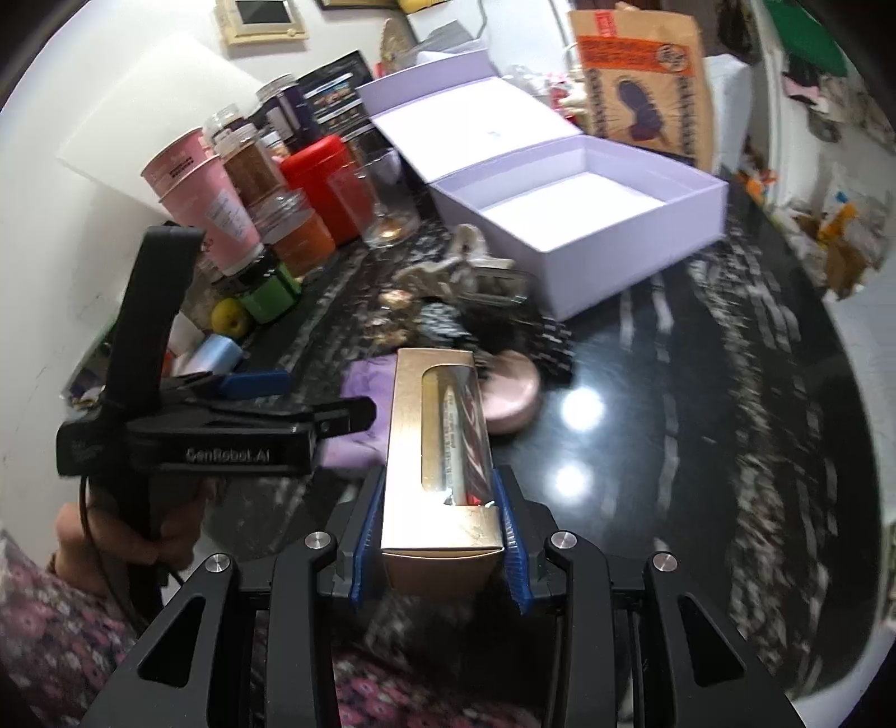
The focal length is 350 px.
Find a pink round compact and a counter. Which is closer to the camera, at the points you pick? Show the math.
Pink round compact: pixel (510, 401), depth ≈ 18.4 cm
Counter: pixel (700, 420), depth ≈ 15.5 cm
Depths: 15.5 < 18.4
Closer: counter
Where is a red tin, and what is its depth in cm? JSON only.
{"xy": [331, 180], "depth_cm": 32.5}
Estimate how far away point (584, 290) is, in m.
0.22
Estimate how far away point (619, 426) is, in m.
0.17
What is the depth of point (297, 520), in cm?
20.5
